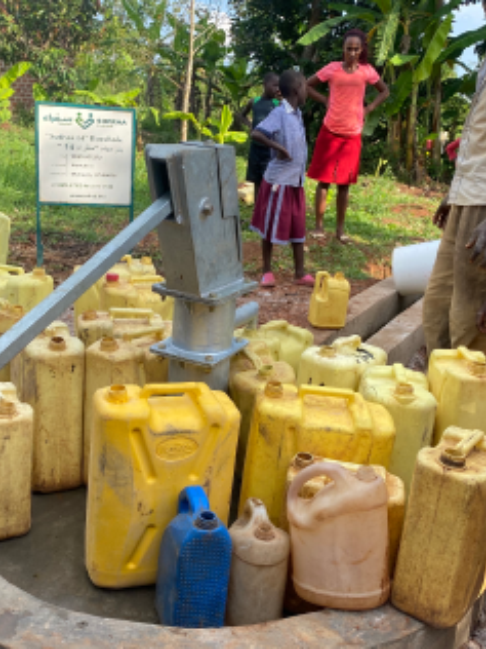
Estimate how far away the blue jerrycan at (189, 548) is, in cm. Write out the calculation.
Endpoints: (197, 484), (183, 627)
Physical size ~ 40.2 cm
Size in the image = sqrt((197 - 183)**2 + (627 - 484)**2) = 144 px
Focal length ~ 690 px
Depth = focal length * physical size / size in the image = 690 * 40.2 / 144 = 192.6 cm
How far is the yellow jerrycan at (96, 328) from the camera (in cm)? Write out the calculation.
Endpoints: (75, 326), (112, 326)
Physical size ~ 15.8 cm
Size in the image = 112 - 75 = 37 px
Depth = focal length * physical size / size in the image = 690 * 15.8 / 37 = 294.6 cm
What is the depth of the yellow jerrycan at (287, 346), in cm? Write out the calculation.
Endpoints: (254, 332), (298, 366)
Physical size ~ 25.1 cm
Size in the image = sqrt((298 - 254)**2 + (366 - 332)**2) = 56 px
Depth = focal length * physical size / size in the image = 690 * 25.1 / 56 = 309.3 cm
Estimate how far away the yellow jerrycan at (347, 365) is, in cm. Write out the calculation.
Endpoints: (301, 354), (385, 363)
Physical size ~ 33.8 cm
Size in the image = sqrt((385 - 301)**2 + (363 - 354)**2) = 84 px
Depth = focal length * physical size / size in the image = 690 * 33.8 / 84 = 277.6 cm
